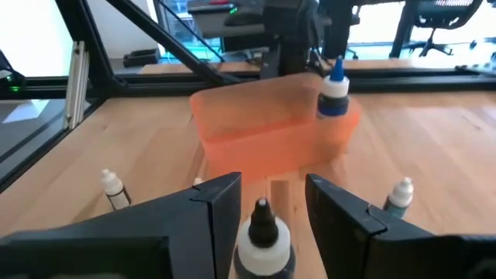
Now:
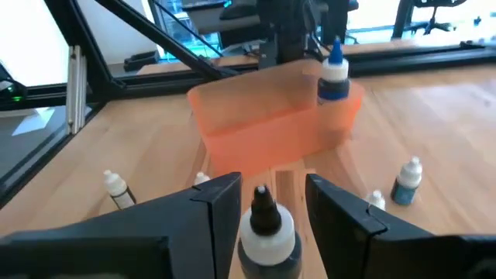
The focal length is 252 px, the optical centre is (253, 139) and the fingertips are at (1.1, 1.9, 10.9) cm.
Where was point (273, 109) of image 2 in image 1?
[272, 120]
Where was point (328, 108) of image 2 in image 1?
[326, 123]
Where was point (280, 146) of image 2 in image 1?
[277, 156]
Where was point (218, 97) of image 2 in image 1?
[220, 104]
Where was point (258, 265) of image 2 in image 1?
[253, 275]
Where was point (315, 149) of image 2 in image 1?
[311, 162]
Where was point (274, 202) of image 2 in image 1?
[272, 216]
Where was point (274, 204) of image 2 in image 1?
[273, 218]
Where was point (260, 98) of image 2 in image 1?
[260, 108]
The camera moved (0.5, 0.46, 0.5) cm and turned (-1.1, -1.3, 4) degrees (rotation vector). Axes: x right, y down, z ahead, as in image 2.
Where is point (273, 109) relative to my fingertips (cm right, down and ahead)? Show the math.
Same point in image 1: (272, 120)
Lens distortion: small
Corrected for the turn = (272, 120) rotated by (1.1, 1.3, -4) degrees = (276, 114)
Shift in y = 114 - 109 = 5 px, too small to triangulate
Depth ≈ 34.7 cm
Right of the camera = (x - centre x) · depth / focal length = (273 - 253) · 34.7 / 252 = 2.8 cm
Down from the camera = (y - centre y) · depth / focal length = (109 - 139) · 34.7 / 252 = -4.1 cm
Offset = (right, down, depth) - fingertips = (2.8, -4.1, 34.7) - (1.1, 1.9, 10.9) = (1.7, -6.0, 23.8) cm
Is that point where the fingertips would close? no
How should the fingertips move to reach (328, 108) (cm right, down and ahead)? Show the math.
Same point in image 1: (326, 123)
Lens distortion: small
Corrected for the turn = (326, 123) rotated by (1.1, 1.3, -4) degrees = (331, 113)
Shift in y = 113 - 108 = 5 px, too small to triangulate
Depth ≈ 26.1 cm
Right of the camera = (x - centre x) · depth / focal length = (328 - 253) · 26.1 / 252 = 7.8 cm
Down from the camera = (y - centre y) · depth / focal length = (108 - 139) · 26.1 / 252 = -3.2 cm
Offset = (right, down, depth) - fingertips = (7.8, -3.2, 26.1) - (1.1, 1.9, 10.9) = (6.7, -5.1, 15.2) cm
Is that point where the fingertips would close? no
